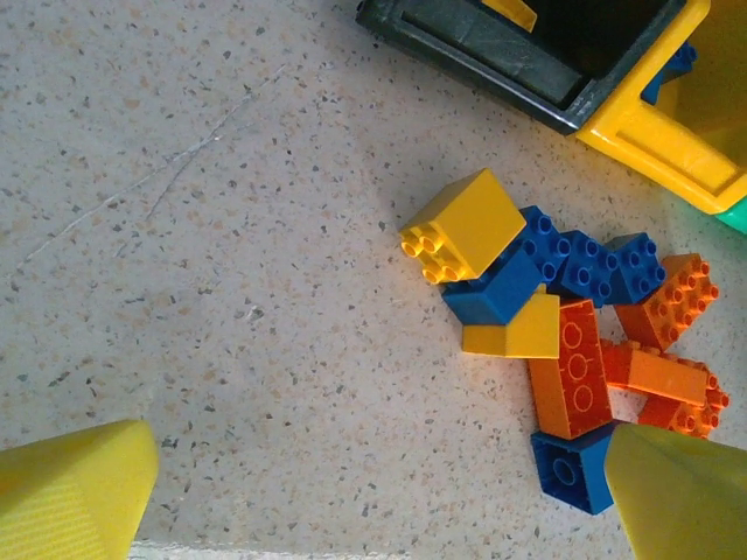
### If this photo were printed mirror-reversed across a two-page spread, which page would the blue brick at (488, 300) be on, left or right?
Left.

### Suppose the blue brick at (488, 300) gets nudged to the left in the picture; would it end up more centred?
Yes.

